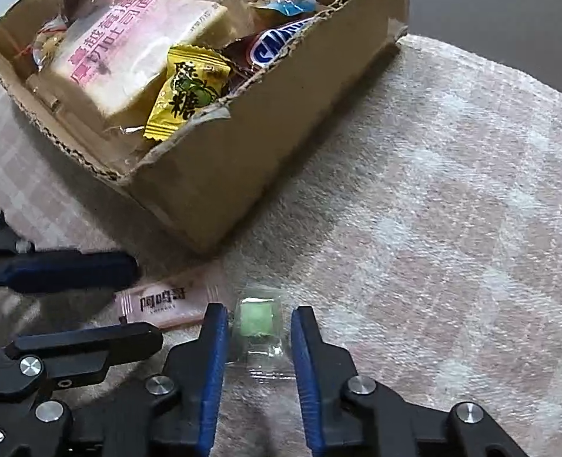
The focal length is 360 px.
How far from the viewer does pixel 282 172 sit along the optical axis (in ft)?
0.505

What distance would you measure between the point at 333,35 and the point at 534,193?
0.353 ft

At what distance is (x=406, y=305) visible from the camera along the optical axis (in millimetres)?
124

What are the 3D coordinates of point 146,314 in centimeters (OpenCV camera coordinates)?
(-5.5, 3.6, 13.8)

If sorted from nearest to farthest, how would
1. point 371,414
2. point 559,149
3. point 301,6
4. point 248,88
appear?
point 371,414 < point 248,88 < point 559,149 < point 301,6

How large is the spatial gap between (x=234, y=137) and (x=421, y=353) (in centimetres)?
9.5

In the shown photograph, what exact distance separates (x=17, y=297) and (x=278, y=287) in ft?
0.451

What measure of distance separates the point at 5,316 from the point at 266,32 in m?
0.188

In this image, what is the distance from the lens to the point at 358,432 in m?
0.069

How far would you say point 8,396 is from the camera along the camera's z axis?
7.4 centimetres

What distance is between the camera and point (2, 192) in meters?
0.187

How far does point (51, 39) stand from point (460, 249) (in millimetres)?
271

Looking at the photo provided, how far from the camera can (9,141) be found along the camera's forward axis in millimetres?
206

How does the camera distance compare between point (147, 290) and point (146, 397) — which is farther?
point (147, 290)

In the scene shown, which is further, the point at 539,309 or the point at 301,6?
the point at 301,6

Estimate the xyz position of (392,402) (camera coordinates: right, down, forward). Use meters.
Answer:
(0.026, 0.039, 0.073)

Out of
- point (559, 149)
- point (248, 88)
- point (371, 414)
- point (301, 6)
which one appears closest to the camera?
point (371, 414)

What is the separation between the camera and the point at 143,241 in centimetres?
15.2

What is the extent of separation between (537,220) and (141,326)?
161mm

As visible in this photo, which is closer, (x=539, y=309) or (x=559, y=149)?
(x=539, y=309)

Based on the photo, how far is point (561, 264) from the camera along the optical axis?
0.116 meters

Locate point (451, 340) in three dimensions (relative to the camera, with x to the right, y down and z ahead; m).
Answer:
(0.062, 0.040, 0.115)

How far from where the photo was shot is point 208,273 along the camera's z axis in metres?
0.141
